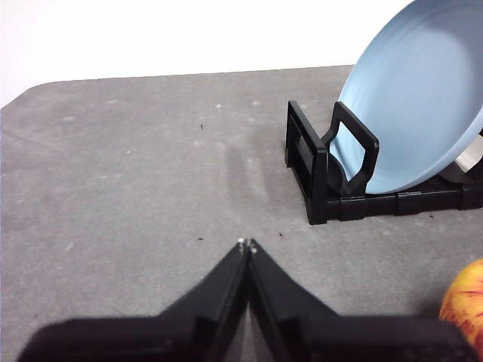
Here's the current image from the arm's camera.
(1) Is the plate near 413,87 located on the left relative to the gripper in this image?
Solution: No.
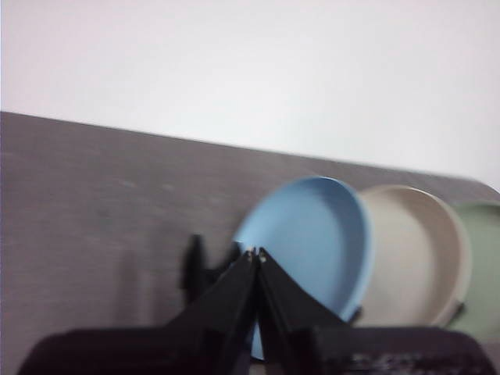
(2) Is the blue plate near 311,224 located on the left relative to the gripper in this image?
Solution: No.
